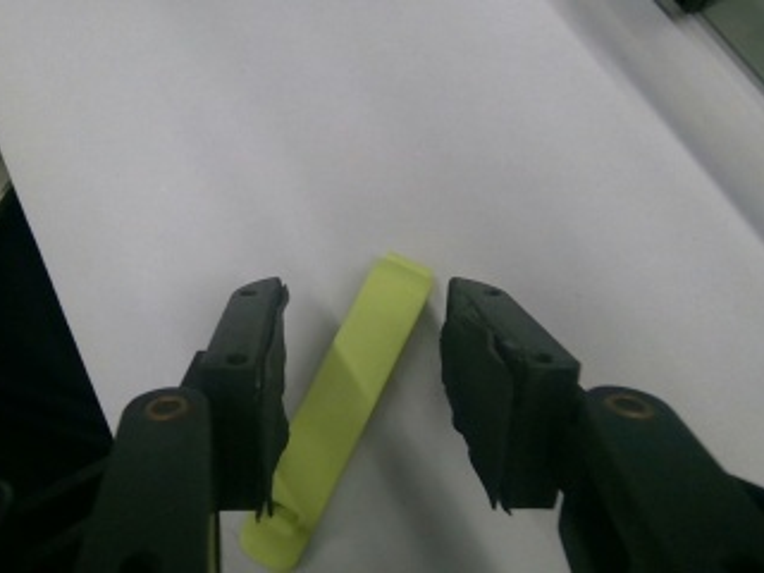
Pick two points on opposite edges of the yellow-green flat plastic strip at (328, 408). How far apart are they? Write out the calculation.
Physical size ≈ 1.2 cm
Edges: (305, 397), (363, 425)
Apparent size = √((363 − 305)² + (425 − 397)²) = 64 px
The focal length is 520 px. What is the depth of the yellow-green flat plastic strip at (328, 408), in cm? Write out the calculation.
Distance = focal length × physical size / apparent size = 520 × 1.2 / 64 = 9.8 cm
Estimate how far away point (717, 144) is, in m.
0.12
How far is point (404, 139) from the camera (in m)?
0.12
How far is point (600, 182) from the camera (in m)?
0.12
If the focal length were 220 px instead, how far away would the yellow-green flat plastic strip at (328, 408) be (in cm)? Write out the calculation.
Distance = focal length × physical size / apparent size = 220 × 1.2 / 64 = 4.1 cm
